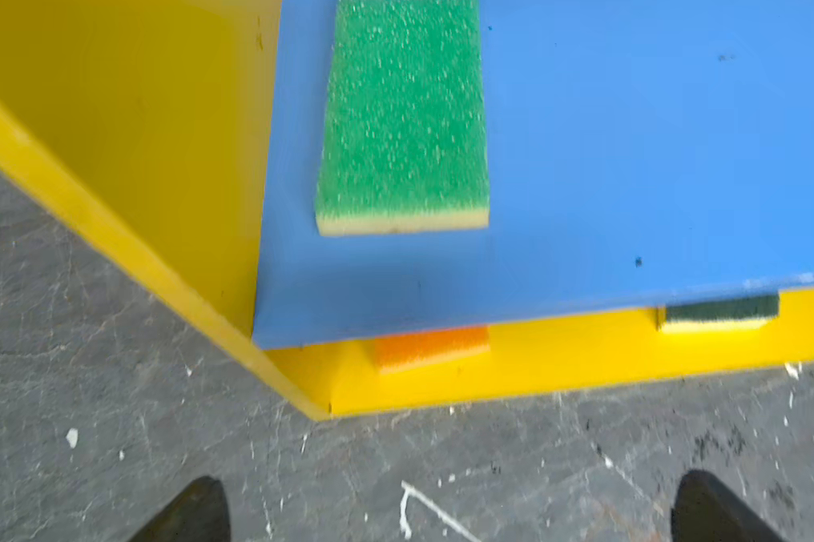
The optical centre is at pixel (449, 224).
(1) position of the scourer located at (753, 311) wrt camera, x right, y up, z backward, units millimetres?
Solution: (177, -58, -315)
